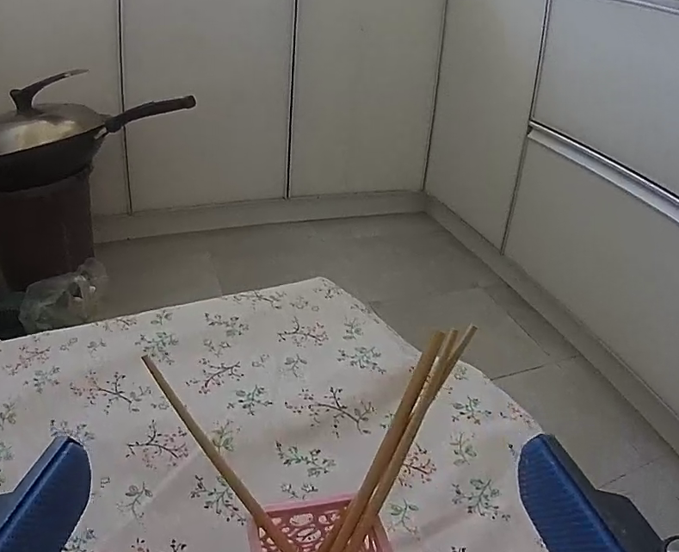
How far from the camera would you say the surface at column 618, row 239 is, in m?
0.876 m.
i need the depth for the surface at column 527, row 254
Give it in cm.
114.0 cm.
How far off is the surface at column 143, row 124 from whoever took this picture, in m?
1.145 m.
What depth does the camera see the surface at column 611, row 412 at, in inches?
35.5 in.
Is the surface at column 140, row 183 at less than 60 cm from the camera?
No.
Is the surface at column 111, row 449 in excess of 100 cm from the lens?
No.
